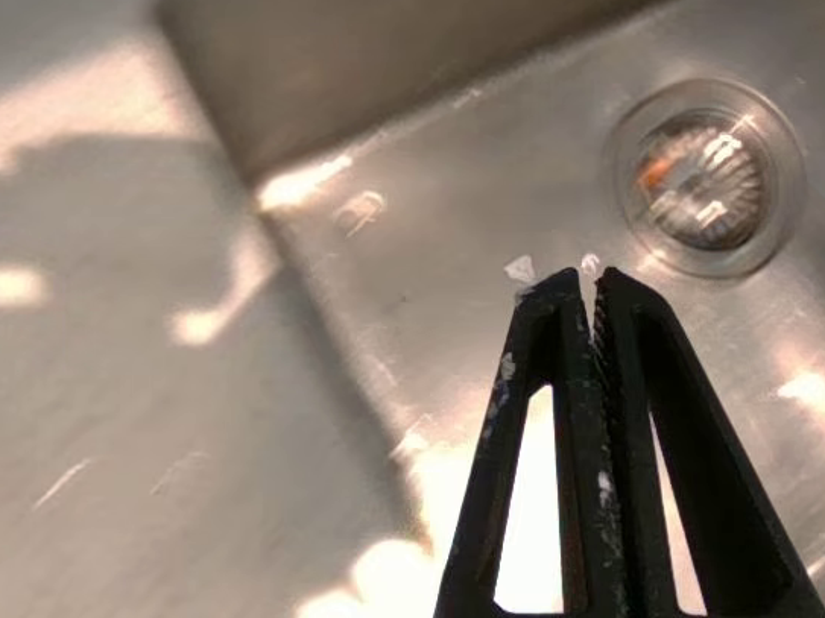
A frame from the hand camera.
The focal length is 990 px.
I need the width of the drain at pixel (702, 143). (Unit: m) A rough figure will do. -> about 0.11 m
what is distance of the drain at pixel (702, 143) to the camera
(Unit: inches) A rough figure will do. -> about 21 in
